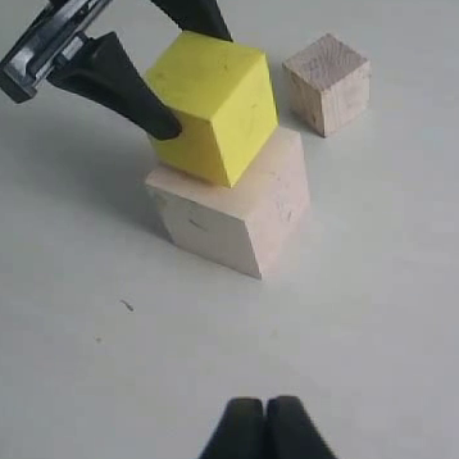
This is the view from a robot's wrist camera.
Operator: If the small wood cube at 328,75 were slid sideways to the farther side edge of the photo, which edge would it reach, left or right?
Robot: left
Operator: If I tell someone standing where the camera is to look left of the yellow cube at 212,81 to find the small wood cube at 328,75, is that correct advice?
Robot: no
